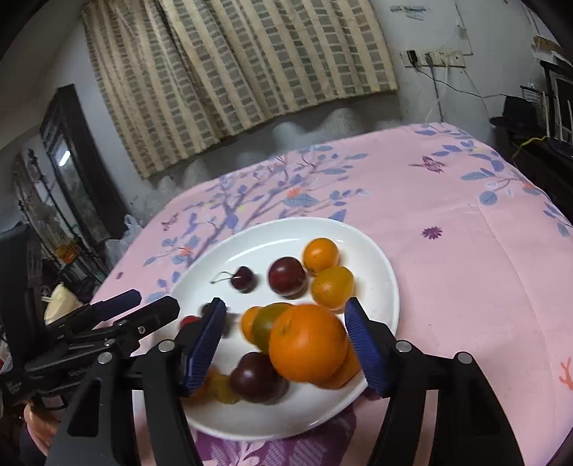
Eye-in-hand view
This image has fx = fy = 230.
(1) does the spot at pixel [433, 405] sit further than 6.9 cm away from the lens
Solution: Yes
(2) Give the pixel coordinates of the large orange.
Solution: [308, 348]
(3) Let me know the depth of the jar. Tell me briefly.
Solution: I can't find the jar in this picture.
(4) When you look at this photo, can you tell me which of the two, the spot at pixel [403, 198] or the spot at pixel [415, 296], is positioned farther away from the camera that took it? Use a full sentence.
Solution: Of the spot at pixel [403, 198] and the spot at pixel [415, 296], the one sitting further away is the spot at pixel [403, 198].
